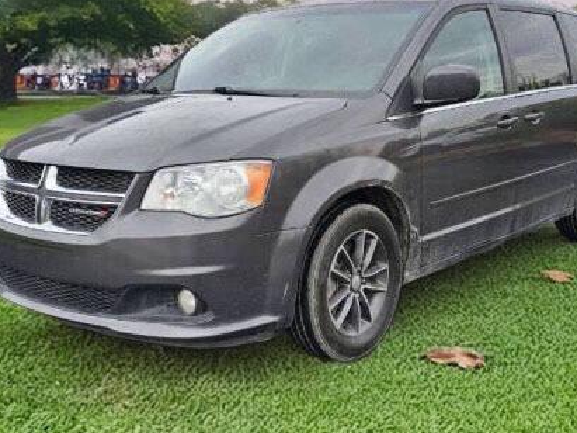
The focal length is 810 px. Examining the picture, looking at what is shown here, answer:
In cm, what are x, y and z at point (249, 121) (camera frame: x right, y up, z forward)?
(-17, 40, 344)

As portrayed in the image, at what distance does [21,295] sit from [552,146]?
3.28m

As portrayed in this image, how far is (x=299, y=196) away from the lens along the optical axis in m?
3.30

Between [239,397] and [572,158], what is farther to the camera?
[572,158]

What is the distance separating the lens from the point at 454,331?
405 cm

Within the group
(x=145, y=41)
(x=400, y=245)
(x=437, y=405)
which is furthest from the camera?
(x=145, y=41)

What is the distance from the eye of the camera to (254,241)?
316 centimetres

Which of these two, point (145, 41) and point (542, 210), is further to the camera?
point (145, 41)

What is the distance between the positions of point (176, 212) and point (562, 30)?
350cm

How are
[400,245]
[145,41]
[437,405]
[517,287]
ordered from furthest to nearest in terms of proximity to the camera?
[145,41], [517,287], [400,245], [437,405]

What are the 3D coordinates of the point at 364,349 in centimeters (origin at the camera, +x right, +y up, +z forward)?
(34, -60, 370)

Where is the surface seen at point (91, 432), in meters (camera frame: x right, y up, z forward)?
(-0.73, -0.80, 3.08)

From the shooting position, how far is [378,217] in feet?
12.1

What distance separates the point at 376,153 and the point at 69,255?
1.40 metres

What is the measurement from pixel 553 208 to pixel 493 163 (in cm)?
107

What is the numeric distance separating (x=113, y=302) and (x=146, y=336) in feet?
0.70

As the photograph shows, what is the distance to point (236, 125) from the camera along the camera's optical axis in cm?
341

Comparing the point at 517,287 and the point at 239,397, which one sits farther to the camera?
the point at 517,287

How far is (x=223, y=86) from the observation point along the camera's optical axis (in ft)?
14.0

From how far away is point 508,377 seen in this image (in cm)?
347

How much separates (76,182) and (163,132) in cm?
41

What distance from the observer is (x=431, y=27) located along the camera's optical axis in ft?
13.4

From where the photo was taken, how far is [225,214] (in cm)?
315
